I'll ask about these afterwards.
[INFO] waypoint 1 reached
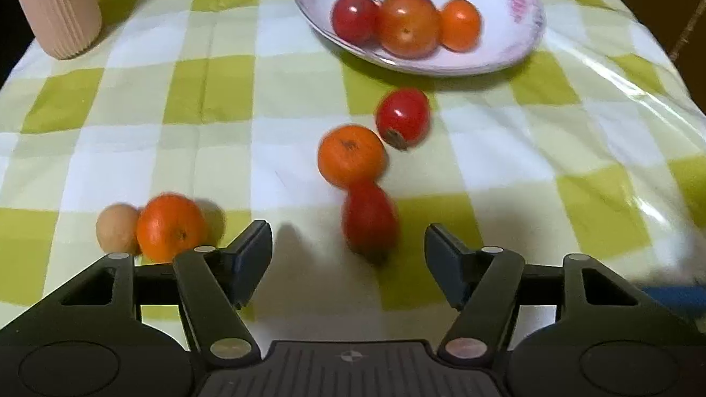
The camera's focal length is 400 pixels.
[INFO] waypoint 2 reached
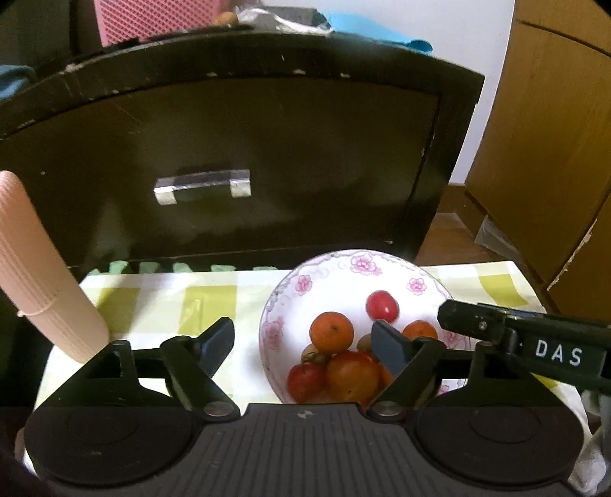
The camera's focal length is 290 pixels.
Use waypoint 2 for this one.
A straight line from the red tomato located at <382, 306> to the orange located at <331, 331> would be seven centimetres long.
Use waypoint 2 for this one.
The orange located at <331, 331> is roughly three centimetres across.
